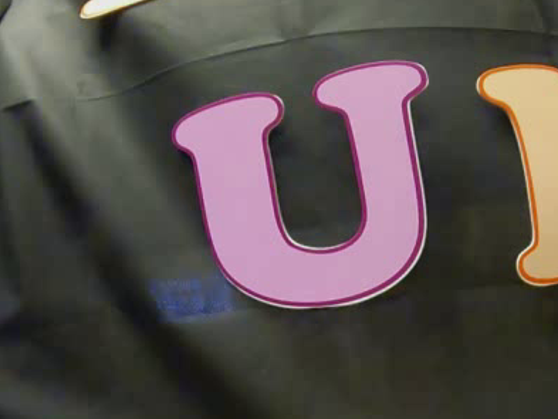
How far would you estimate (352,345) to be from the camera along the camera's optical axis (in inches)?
20.26

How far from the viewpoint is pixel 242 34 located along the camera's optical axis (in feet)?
2.000

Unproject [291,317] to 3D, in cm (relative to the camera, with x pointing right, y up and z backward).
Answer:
(1.5, -14.8, -53.7)

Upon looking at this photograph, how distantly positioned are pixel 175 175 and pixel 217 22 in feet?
0.889

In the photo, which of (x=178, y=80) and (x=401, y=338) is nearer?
(x=401, y=338)

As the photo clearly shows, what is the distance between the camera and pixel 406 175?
0.502 m

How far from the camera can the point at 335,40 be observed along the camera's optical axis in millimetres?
571

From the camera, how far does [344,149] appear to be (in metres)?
0.545

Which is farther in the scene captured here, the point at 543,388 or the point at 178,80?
the point at 178,80

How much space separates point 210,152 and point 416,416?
464 mm

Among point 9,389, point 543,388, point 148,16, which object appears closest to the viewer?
point 543,388

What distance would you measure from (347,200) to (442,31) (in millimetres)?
293

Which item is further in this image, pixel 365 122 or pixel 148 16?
pixel 148 16

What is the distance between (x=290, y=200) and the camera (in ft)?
1.818

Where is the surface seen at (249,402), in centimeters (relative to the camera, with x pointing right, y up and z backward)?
(-4.4, -28.2, -54.1)

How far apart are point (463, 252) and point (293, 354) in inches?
9.88

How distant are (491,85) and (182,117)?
398 mm

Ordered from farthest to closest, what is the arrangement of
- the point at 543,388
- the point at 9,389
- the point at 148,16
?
the point at 148,16
the point at 9,389
the point at 543,388

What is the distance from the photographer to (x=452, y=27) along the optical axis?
536 mm

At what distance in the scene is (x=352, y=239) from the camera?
0.523 meters

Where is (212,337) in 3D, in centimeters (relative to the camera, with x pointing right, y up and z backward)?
(-8.9, -18.2, -55.9)

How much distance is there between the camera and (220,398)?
552 millimetres

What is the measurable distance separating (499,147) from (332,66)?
23.5cm
